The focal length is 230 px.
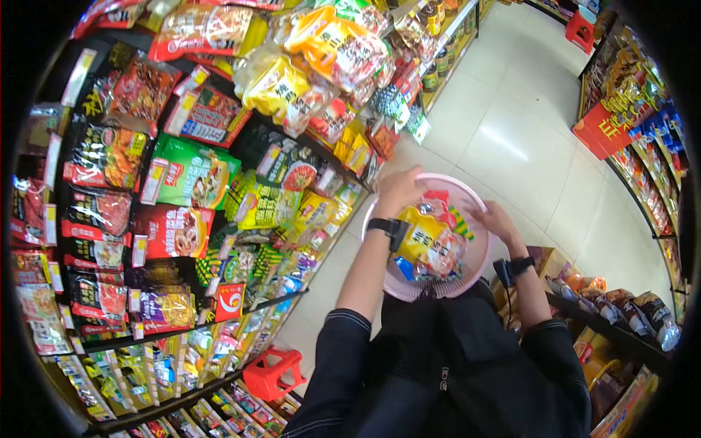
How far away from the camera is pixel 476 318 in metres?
0.35

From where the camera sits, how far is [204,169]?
0.49 m

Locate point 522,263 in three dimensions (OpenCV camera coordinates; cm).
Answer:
(36.9, 7.7, 38.2)

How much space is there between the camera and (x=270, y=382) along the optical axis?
124.8 centimetres

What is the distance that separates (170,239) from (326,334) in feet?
1.78

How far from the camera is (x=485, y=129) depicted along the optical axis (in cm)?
123.7

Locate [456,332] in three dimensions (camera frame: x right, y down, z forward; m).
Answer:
(0.170, 0.172, 0.313)

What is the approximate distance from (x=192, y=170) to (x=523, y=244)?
0.82 m

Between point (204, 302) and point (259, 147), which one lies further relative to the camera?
point (204, 302)

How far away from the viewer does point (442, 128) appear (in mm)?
1329

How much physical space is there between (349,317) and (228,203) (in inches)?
23.94

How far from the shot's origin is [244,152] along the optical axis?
711mm

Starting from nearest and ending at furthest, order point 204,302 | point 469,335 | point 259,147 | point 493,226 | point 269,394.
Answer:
point 469,335
point 493,226
point 259,147
point 204,302
point 269,394

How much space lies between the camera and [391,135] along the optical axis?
1.24 metres

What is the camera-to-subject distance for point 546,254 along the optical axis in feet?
2.71

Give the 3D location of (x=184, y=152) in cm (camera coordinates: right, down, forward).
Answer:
(-44.1, -19.9, 44.4)

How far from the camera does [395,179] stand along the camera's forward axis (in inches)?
18.39

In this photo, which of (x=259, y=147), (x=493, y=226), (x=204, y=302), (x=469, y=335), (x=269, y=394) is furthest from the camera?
(x=269, y=394)

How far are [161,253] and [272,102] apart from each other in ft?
1.83

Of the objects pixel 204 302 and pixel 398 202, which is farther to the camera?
pixel 204 302

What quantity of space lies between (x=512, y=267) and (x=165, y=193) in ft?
2.88

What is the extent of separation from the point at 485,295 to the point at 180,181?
0.86m

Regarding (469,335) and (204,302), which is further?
(204,302)
